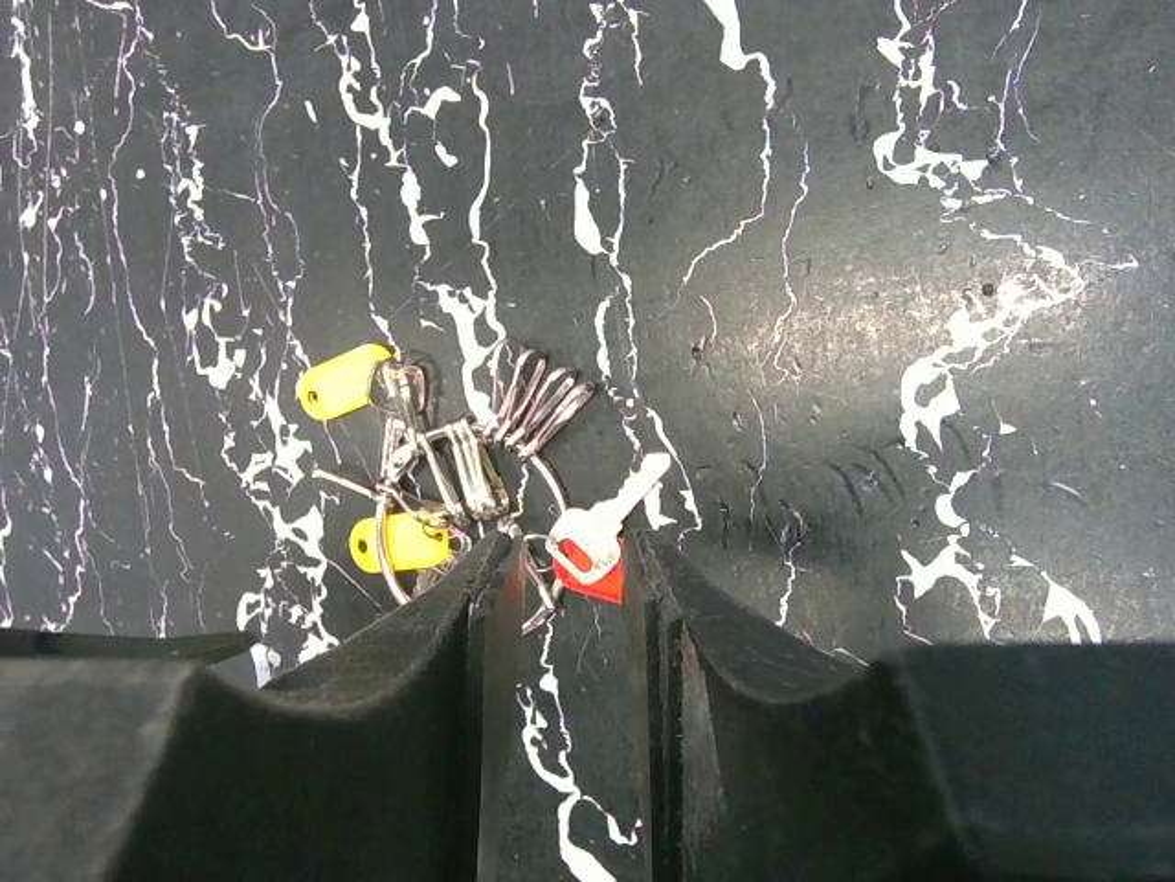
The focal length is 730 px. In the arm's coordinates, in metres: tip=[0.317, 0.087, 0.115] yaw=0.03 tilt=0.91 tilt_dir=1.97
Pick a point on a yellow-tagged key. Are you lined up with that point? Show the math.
Yellow-tagged key: at (336, 386)
Going straight down, the gripper lands at: (687, 484)
Gap right in the image ≈ -0.144 m
Gap up in the image ≈ 0.033 m
Image right, in the arm's axes = (cos(yaw), sin(yaw)) = (cos(0.03), sin(0.03)) = (1.000, 0.030)
Image up, in the arm's axes = (-sin(yaw), cos(yaw)) = (-0.030, 1.000)
Move = gap right × image right + gap up × image up = -0.144 × (1.000, 0.030) + 0.033 × (-0.030, 1.000) = (-0.145, 0.029) m
Target = tip + move = (0.317, 0.087) + (-0.145, 0.029) = (0.172, 0.116) m
Length of the move = √((-0.145)² + 0.029²) = 0.148 m
Lined up (within 0.02 m)? 0.148 ≥ 0.02, so no
